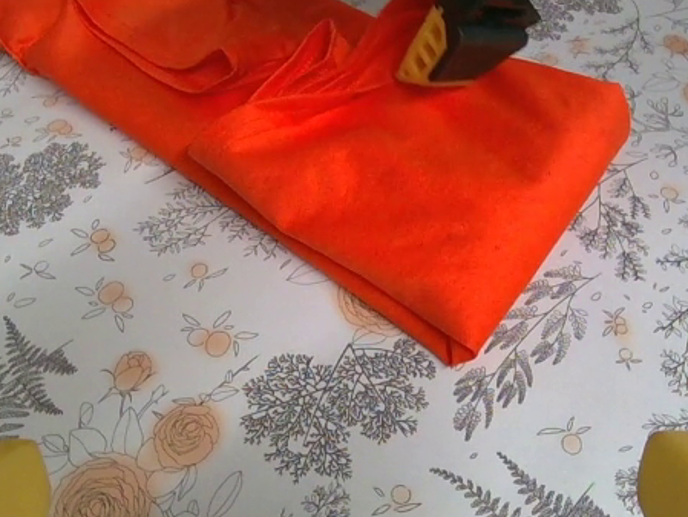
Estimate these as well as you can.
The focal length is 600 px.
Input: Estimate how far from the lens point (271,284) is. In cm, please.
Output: I'd estimate 28.9cm.
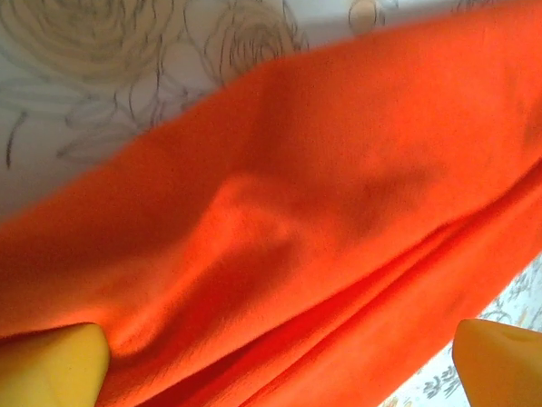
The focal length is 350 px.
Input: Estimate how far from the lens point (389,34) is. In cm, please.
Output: I'd estimate 12.4cm.
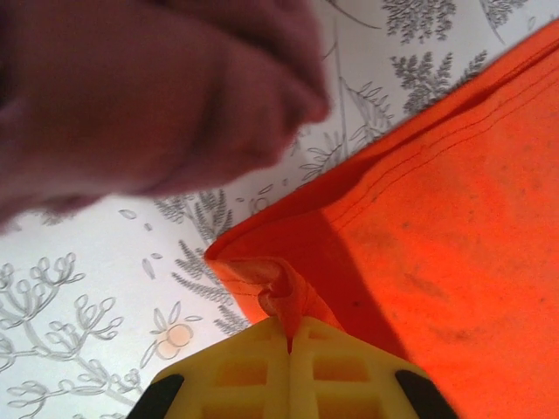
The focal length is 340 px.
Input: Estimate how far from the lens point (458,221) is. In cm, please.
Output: I'd estimate 17.5cm.
